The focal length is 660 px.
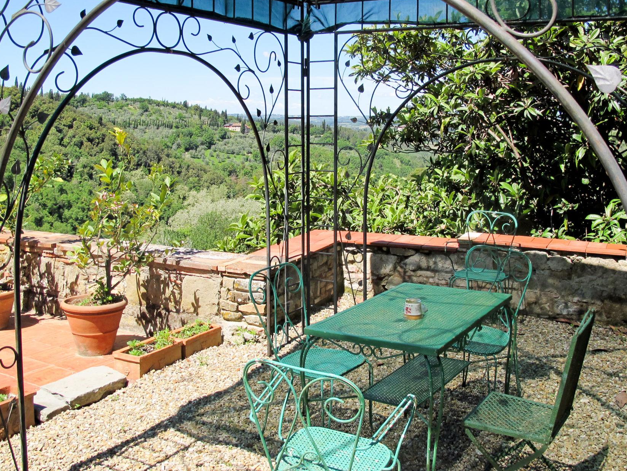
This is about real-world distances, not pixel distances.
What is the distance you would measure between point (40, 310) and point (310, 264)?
2520 millimetres

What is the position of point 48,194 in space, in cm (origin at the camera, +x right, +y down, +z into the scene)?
(-494, -75, 1214)

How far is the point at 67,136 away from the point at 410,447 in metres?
13.7

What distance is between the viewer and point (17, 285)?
270 cm

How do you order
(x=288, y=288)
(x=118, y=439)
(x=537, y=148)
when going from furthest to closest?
(x=537, y=148) → (x=288, y=288) → (x=118, y=439)

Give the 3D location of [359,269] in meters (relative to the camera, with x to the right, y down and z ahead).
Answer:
(0.43, 0.32, 6.20)

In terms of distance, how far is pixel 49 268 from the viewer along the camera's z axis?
577 centimetres

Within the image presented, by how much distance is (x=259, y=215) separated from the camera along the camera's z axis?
6.92m

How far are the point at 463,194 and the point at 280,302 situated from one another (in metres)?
2.62

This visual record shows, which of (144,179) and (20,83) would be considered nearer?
(20,83)

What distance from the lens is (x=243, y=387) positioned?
13.5ft

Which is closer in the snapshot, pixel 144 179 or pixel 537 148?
pixel 537 148

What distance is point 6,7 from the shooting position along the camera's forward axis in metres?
2.30

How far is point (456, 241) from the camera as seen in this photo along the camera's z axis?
5.82 meters

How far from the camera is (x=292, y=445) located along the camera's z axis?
243 cm

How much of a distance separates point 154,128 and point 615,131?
1428 cm

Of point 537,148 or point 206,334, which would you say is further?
point 537,148

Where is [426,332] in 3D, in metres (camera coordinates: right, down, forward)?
(0.51, 0.44, 2.98)

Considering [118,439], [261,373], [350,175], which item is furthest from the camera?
[350,175]

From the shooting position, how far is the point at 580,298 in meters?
5.40

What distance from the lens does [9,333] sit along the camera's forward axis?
544 cm

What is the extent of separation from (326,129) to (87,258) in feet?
6.87

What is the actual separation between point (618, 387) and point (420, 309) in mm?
1699
